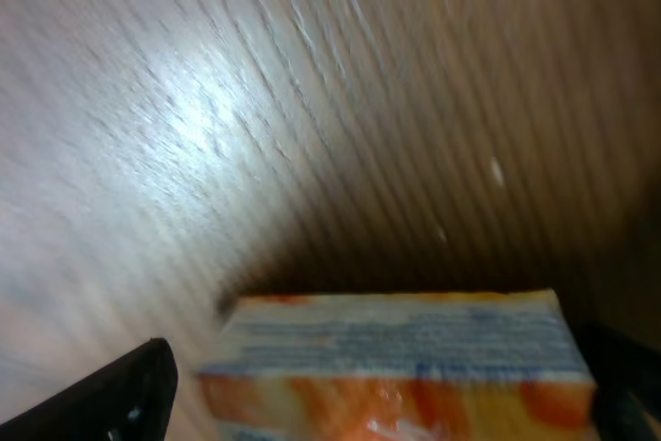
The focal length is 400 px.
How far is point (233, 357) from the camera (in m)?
0.080
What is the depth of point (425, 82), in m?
0.078
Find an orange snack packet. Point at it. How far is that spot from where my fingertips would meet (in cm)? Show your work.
Where the fingertips would meet: pixel (365, 364), depth ≈ 9.5 cm
Orange snack packet: pixel (378, 366), depth ≈ 7.2 cm
Forward = object depth − fingertip depth = 7.2 − 9.5 = -2.3 cm
Right of the fingertips ≈ 0.3 cm
Down from the fingertips ≈ -0.8 cm
Total distance = √(forward² + right² + down²) = √((-2.3)² + 0.3² + (-0.8)²) = 2.5 cm
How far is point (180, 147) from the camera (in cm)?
9.0
